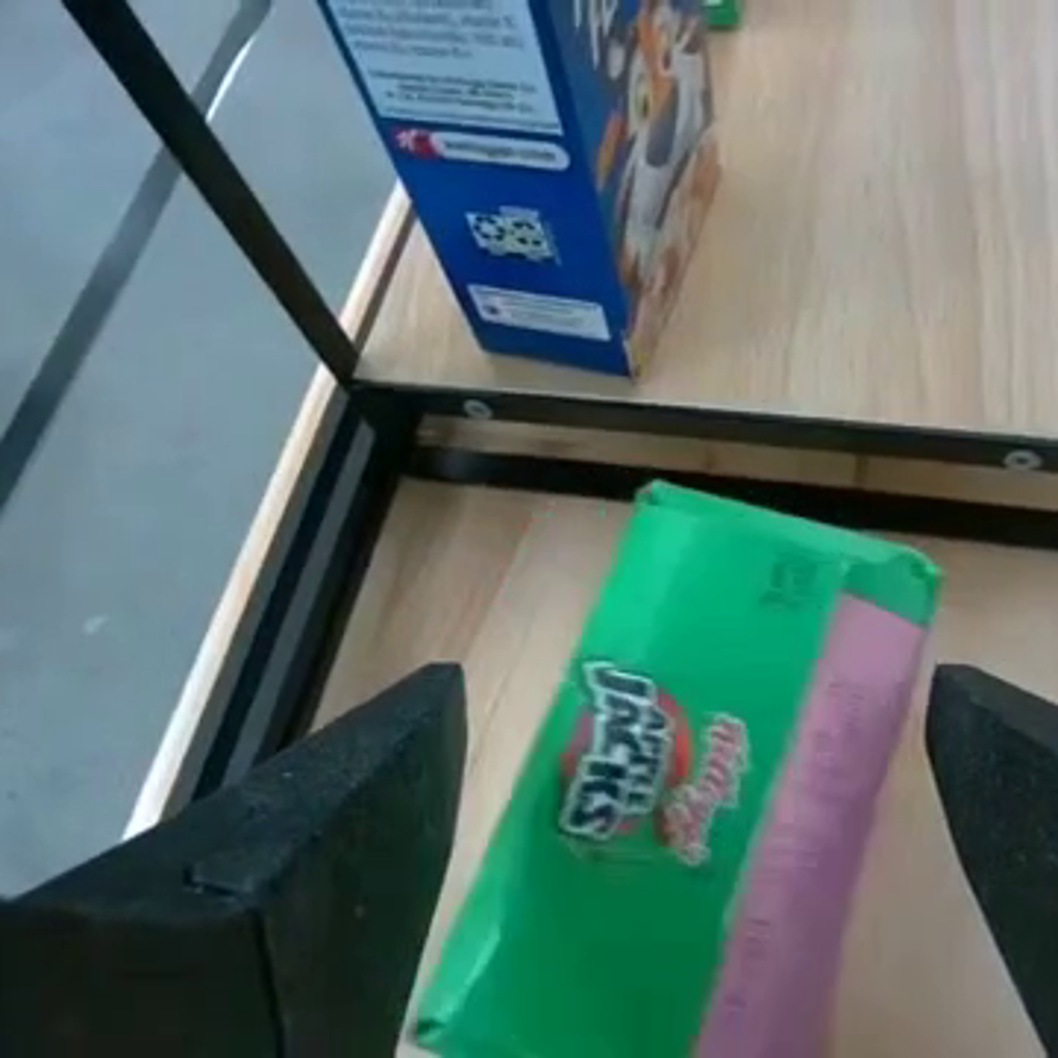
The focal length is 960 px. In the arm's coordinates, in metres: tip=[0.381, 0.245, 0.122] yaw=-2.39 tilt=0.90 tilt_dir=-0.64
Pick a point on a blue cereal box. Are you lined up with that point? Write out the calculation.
Blue cereal box: pixel (536, 98)
Where the gripper would land, going straight down: (701, 703)
Gap right in the image ≈ -0.022 m
Gap up in the image ≈ 0.103 m
Image right, in the arm's axes = (cos(yaw), sin(yaw)) = (cos(-2.39), sin(-2.39)) = (-0.731, -0.683)
Image up, in the arm's axes = (-sin(yaw), cos(yaw)) = (0.683, -0.731)
Move = gap right × image right + gap up × image up = -0.022 × (-0.731, -0.683) + 0.103 × (0.683, -0.731) = (0.086, -0.060) m
Target = tip + move = (0.381, 0.245) + (0.086, -0.060) = (0.467, 0.185) m
Distance to move = √(0.086² + (-0.060)²) = 0.105 m
Lined up (within 0.02 m)? 0.105 ≥ 0.02, so no
